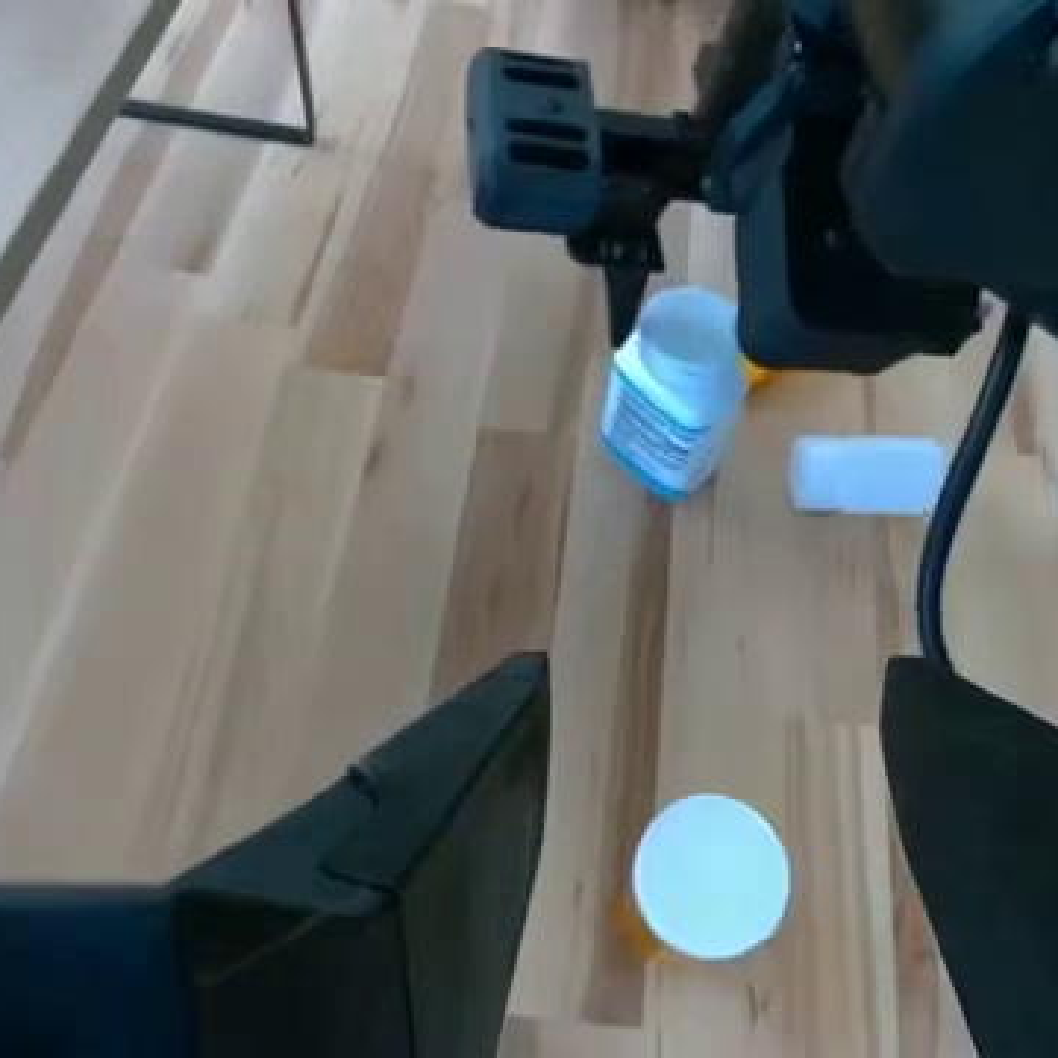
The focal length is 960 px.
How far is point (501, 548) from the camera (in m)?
0.390
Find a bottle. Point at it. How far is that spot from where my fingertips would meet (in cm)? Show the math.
Where the fingertips would meet: pixel (735, 703), depth ~ 11.0 cm
Bottle: pixel (677, 386), depth ~ 35.9 cm
Ahead = object depth - fingertip depth = 35.9 - 11.0 = 24.9 cm
Right of the fingertips ~ 0.1 cm
Down from the fingertips ~ -7.6 cm
Distance = sqrt(ahead**2 + right**2 + down**2) = sqrt(24.9**2 + 0.1**2 + (-7.6)**2) = 26.0 cm
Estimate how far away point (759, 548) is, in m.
0.409
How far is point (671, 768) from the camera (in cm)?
35.5
